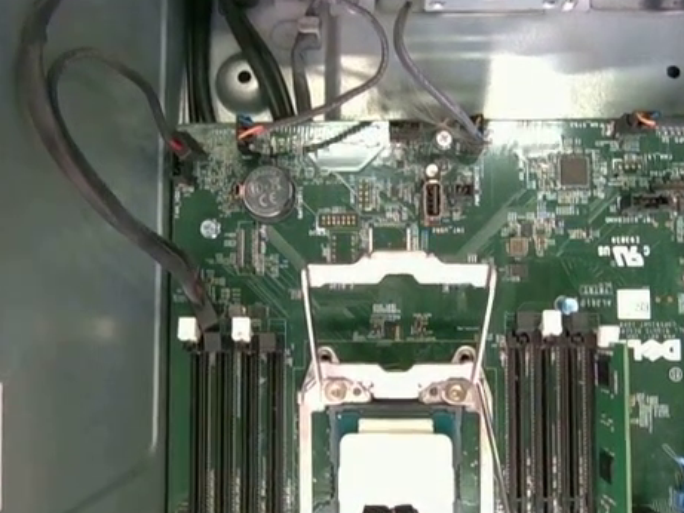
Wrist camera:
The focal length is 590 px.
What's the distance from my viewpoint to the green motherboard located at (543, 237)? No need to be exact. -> 23 centimeters
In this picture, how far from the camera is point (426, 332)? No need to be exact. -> 23 centimeters
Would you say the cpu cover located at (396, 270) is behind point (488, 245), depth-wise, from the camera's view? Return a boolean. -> false
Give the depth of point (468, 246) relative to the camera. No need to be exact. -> 23 centimeters
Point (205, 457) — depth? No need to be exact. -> 23 centimeters
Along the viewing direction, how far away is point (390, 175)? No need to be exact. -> 24 centimeters
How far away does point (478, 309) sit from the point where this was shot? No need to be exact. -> 23 centimeters
